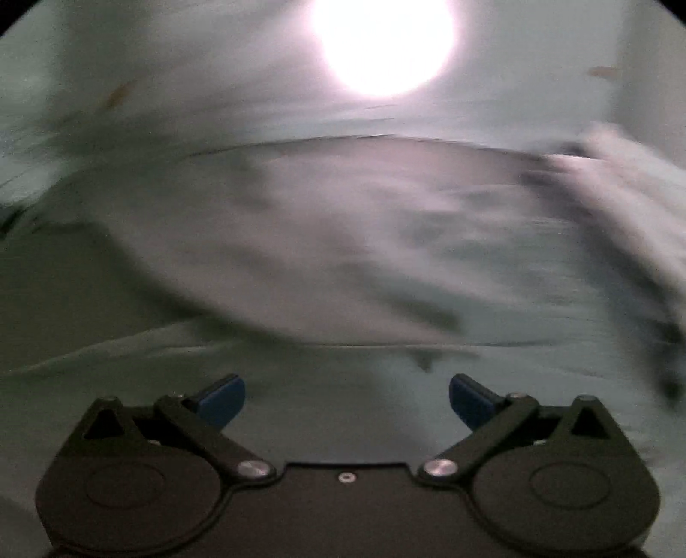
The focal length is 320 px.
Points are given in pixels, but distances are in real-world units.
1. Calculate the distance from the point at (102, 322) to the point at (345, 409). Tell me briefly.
About 23.8 centimeters.
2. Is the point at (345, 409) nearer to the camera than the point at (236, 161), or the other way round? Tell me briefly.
It's the point at (345, 409).
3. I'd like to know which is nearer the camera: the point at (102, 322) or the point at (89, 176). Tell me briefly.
That's the point at (102, 322).
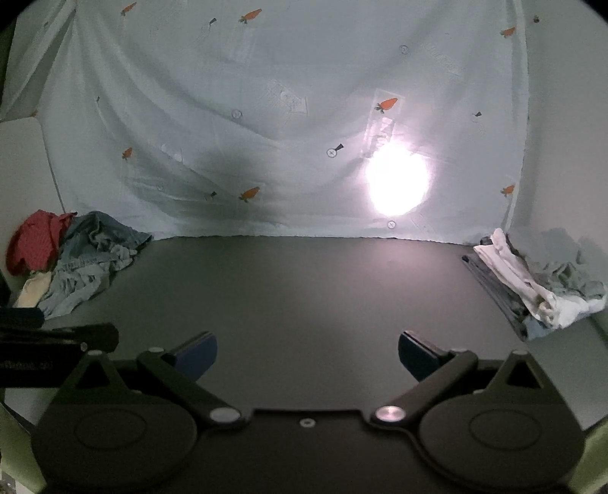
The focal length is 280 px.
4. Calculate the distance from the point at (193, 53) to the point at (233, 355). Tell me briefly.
About 78.8 centimeters.
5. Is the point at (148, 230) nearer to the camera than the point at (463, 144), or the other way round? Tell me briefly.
It's the point at (463, 144).
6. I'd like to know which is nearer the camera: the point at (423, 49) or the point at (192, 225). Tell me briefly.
That's the point at (423, 49).
